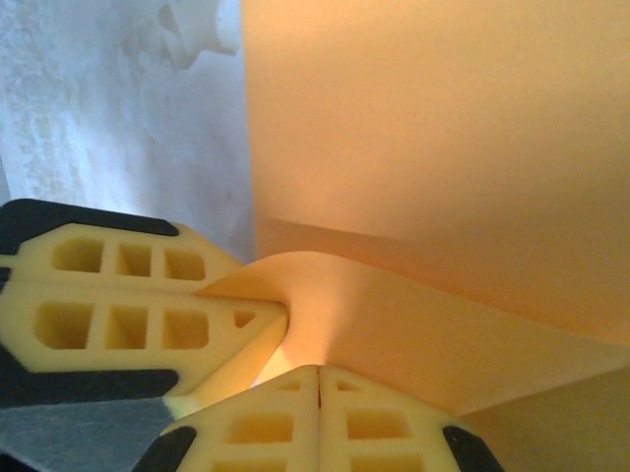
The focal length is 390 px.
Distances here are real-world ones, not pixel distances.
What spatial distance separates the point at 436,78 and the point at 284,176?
0.150 feet

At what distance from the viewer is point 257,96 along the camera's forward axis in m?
0.100

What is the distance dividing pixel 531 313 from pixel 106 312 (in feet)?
0.266

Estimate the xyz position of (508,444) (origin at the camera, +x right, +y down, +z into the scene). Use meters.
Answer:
(0.035, 0.037, 0.070)

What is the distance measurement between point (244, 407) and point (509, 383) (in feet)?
0.155

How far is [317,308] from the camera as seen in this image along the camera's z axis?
9.7cm

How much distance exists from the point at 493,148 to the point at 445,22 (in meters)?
0.022

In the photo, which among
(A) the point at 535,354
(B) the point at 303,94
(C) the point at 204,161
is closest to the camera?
(A) the point at 535,354

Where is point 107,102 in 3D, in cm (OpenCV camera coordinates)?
(-9.6, -6.4, 17.8)

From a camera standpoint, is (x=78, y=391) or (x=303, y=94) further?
(x=303, y=94)

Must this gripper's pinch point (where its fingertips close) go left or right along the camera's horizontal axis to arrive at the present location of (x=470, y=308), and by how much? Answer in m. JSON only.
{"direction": "right", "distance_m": 0.027}

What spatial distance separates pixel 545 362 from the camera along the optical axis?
63mm

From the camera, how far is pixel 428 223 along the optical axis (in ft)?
0.239

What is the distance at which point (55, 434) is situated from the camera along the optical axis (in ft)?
0.234

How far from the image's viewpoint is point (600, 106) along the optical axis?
0.050 metres

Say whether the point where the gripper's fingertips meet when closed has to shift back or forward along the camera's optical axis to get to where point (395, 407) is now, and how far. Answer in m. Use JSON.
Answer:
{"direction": "back", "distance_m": 0.023}

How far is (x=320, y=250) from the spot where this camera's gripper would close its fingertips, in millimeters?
33

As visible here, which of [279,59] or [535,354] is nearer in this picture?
[535,354]

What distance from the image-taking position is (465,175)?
66 mm

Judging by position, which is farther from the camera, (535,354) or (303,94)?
(303,94)

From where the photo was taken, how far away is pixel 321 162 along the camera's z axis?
8.9 centimetres

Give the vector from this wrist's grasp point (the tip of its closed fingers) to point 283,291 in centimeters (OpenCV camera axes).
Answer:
(-0.9, -2.2, 0.7)

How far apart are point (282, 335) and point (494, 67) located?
0.256ft

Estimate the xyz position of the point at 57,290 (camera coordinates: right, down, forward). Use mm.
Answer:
(-54, 11, 80)

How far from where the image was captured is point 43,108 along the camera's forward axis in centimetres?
26.8

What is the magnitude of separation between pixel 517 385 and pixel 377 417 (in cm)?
2.5

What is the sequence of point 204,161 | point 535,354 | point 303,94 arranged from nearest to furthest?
1. point 535,354
2. point 303,94
3. point 204,161
